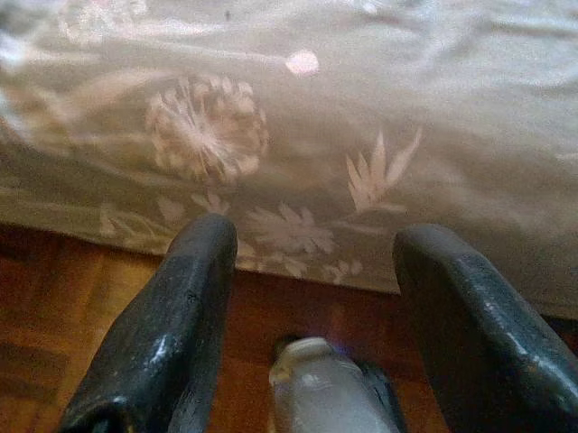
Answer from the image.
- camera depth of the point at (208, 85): 25.5 cm
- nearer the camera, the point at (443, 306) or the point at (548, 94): the point at (443, 306)
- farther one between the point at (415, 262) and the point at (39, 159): the point at (39, 159)
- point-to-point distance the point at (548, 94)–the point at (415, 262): 24.7 cm
